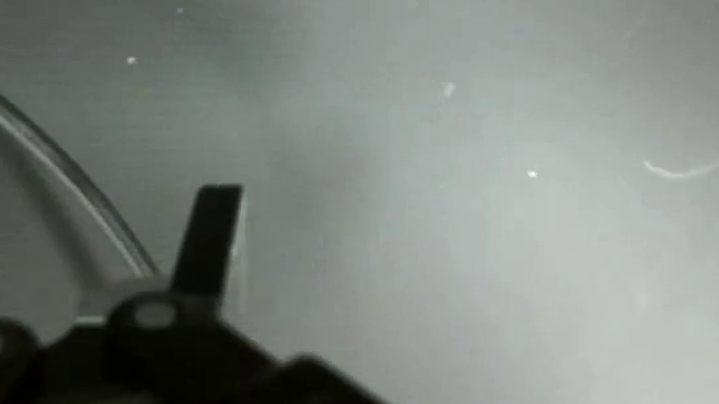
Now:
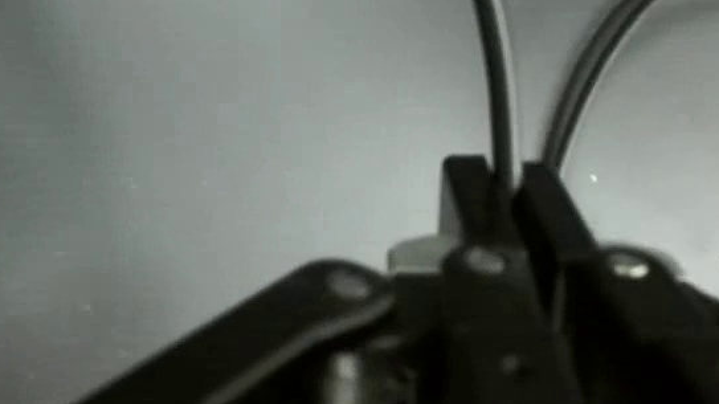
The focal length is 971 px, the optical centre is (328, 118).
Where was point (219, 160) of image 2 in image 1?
out of view
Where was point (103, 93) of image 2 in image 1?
[432, 394]
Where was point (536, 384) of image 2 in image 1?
on the gripper
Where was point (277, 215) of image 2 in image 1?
out of view
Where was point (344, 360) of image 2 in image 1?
on the gripper
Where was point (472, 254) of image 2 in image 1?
on the gripper
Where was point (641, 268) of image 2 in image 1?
on the gripper
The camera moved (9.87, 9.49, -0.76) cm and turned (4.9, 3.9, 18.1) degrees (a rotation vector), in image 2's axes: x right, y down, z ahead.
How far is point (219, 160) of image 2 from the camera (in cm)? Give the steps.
Match in image 1: out of view, so can't triangulate
Depth by eye: about 28.1 cm
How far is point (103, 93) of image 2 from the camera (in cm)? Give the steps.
Match in image 1: (432, 394)
Lens distortion: small
Corrected for the turn = (432, 394) rotated by (-4.9, -3.9, -18.1) degrees = (464, 445)
Parallax in x = 464 - 103 = 361 px
Pixels from centre = 464 - 328 = 136 px
Depth = (focal length * move right - pixels from centre * move ahead) / parallax = (971 * 9.87 - 136 * (-0.76)) / 361 = (9583.77 - (-103.36)) / 361 = 9687.13 / 361 = 26.8 cm
